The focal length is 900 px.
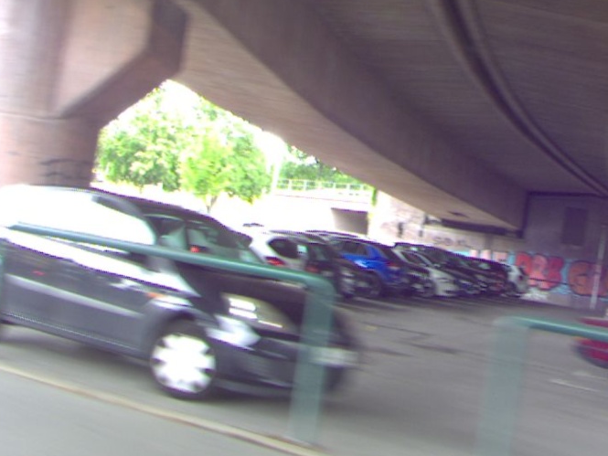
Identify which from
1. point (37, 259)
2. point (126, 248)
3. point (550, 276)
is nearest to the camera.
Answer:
point (126, 248)

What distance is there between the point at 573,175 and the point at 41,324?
3446cm

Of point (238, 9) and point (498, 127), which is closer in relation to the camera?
point (238, 9)

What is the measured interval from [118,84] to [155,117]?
54404 mm

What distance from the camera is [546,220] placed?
45418 mm

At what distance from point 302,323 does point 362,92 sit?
19.7m

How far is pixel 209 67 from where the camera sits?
66.5ft

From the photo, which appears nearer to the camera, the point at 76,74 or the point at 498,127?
the point at 76,74

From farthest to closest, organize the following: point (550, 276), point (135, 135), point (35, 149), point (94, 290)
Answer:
point (135, 135) → point (550, 276) → point (35, 149) → point (94, 290)

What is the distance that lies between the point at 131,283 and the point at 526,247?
1600 inches

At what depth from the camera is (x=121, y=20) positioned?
44.1 ft

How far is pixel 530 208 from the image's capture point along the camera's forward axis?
45.8m

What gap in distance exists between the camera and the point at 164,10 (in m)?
13.7

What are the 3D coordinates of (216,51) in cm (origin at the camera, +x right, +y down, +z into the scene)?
(-173, -343, 1852)

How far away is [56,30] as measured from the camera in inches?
532

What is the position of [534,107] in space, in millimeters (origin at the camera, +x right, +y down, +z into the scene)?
(7425, -3729, 28356)

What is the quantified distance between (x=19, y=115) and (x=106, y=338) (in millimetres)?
7111

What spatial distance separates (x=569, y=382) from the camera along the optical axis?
13.3 m

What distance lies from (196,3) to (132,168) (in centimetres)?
5474

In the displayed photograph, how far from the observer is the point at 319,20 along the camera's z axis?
21.7 metres

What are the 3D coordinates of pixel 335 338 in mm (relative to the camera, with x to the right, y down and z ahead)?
(248, 819, 6939)

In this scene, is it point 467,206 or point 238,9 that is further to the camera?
point 467,206

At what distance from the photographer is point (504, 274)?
37.2 m
